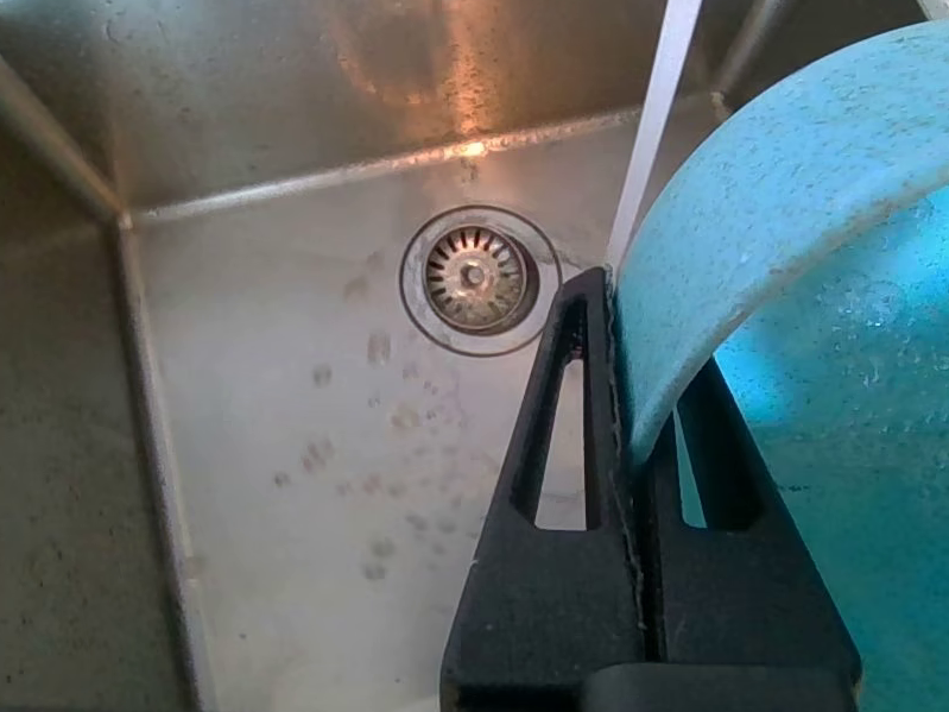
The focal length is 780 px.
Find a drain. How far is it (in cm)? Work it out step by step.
Location: (481, 276)
Endpoints: (449, 347), (506, 210)
Size in the image = sqrt((506 - 449)^2 + (347 - 210)^2) = 148 px
Actual size: about 11.2 cm
Depth = focal length * actual size / size in the image = 780 * 11.2 / 148 = 59.0 cm
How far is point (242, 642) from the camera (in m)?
0.47
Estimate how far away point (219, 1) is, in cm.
40.3
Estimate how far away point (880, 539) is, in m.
0.18
